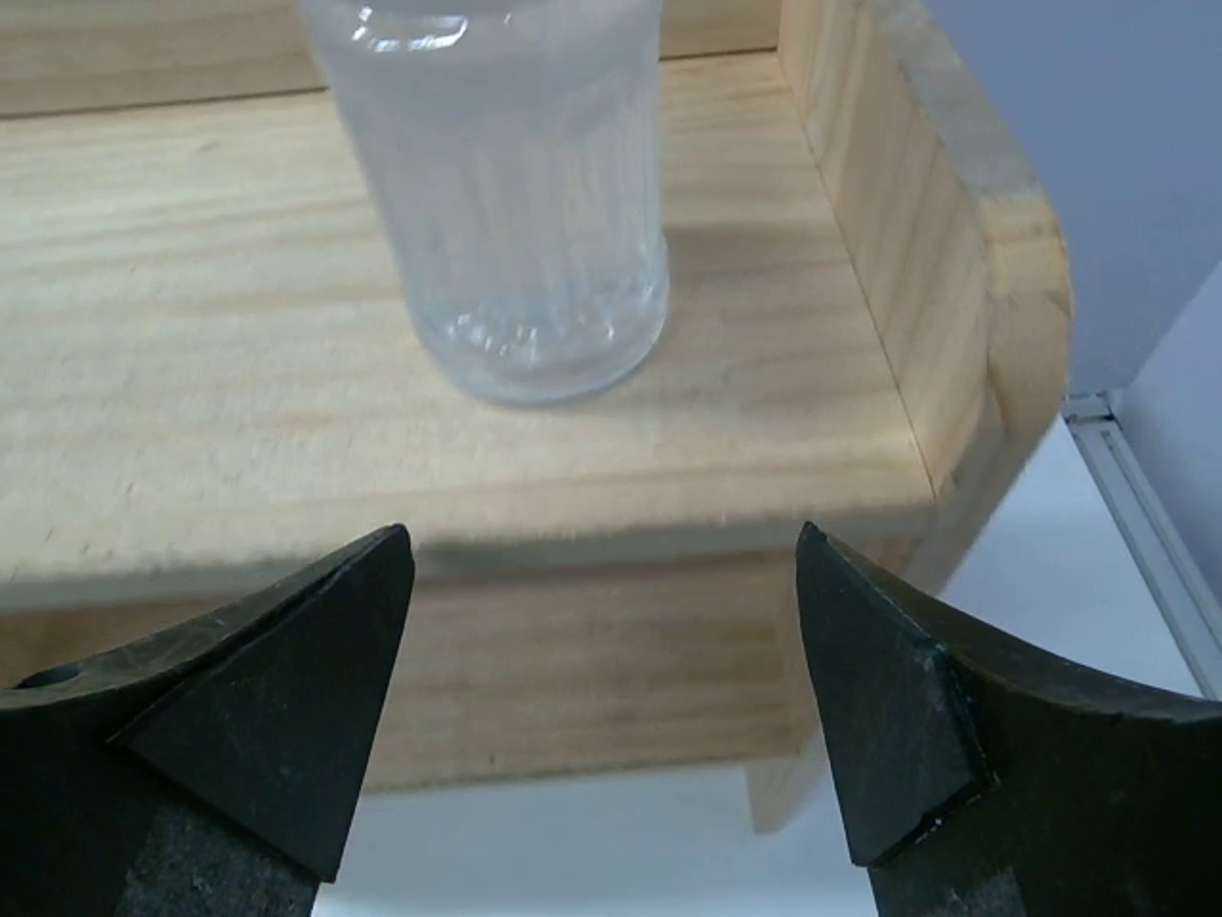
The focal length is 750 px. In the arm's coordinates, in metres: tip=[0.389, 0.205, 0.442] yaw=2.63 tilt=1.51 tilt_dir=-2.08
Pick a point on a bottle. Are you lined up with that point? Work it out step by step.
Bottle: pixel (499, 115)
Where the gripper would land if lowered straight down: (670, 869)
Gap right in the picture ≈ -0.010 m
Gap up in the picture ≈ 0.040 m
Picture right, in the arm's axes = (cos(yaw), sin(yaw)) = (cos(2.63), sin(2.63)) = (-0.872, 0.490)
Picture up, in the arm's axes = (-sin(yaw), cos(yaw)) = (-0.490, -0.872)
Move = gap right × picture right + gap up × picture up = -0.010 × (-0.872, 0.490) + 0.040 × (-0.490, -0.872) = (-0.011, -0.040) m
Target = tip + move = (0.389, 0.205) + (-0.011, -0.040) = (0.378, 0.165) m
Distance to move = √((-0.011)² + (-0.040)²) = 0.041 m
Lined up (within 0.02 m)? 0.041 ≥ 0.02, so no
